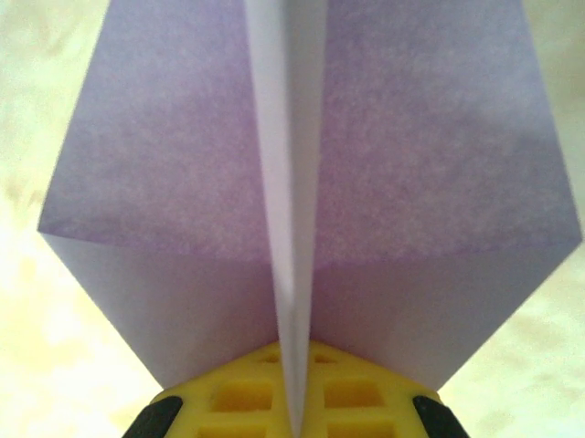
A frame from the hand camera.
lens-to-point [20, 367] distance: 20.1 cm
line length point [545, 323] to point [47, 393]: 25.3 cm
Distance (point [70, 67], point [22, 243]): 9.5 cm
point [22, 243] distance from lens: 18.9 cm
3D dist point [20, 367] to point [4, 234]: 7.6 cm
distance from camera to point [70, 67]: 16.8 cm
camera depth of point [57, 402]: 20.0 cm
